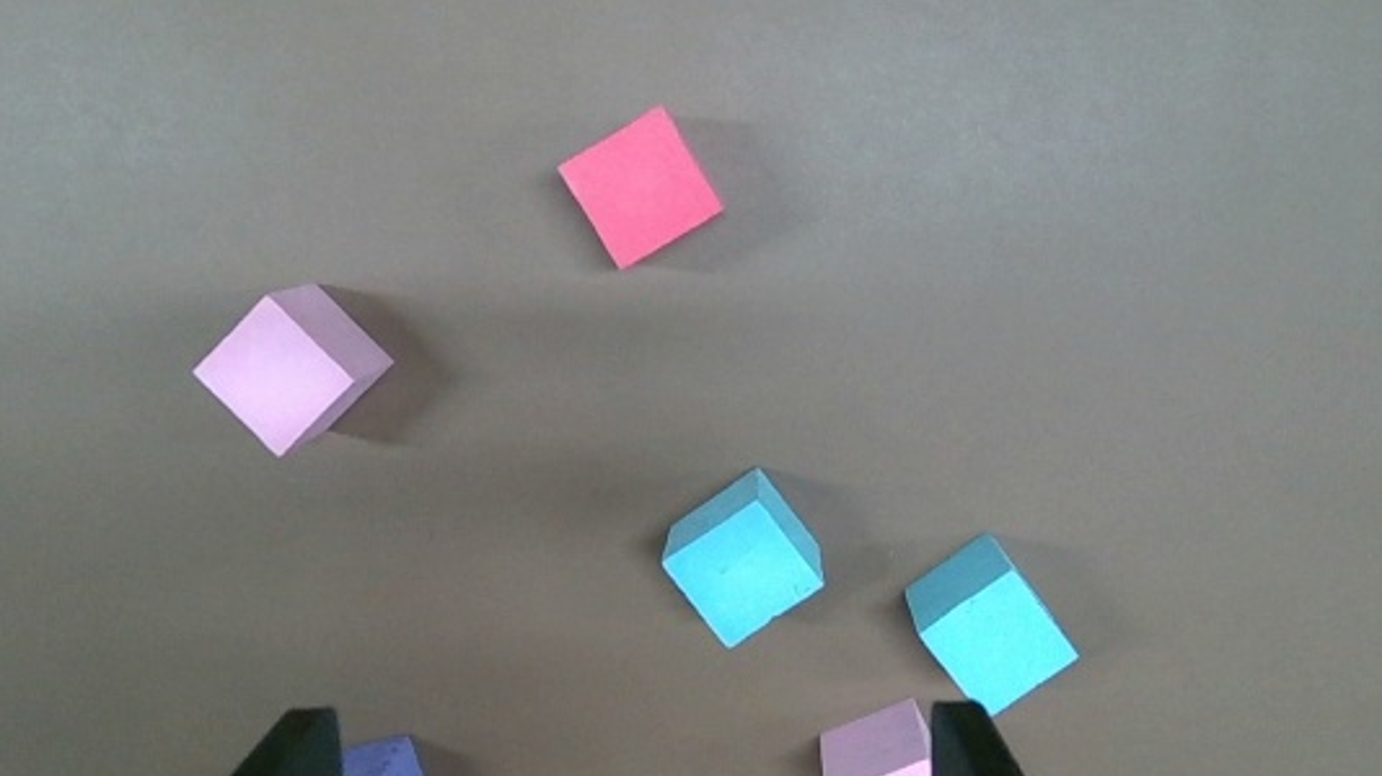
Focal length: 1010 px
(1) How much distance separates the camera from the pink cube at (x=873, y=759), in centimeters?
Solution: 53.9 centimeters.
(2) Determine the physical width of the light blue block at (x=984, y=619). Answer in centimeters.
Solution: 6.1 centimeters.
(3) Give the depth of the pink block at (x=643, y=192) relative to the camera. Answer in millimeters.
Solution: 486 millimeters.
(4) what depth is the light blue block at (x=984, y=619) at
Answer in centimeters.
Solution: 50.5 centimeters.
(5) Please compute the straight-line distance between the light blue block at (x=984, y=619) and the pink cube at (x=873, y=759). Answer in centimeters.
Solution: 10.4 centimeters.
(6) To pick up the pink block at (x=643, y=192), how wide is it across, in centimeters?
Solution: 5.8 centimeters.
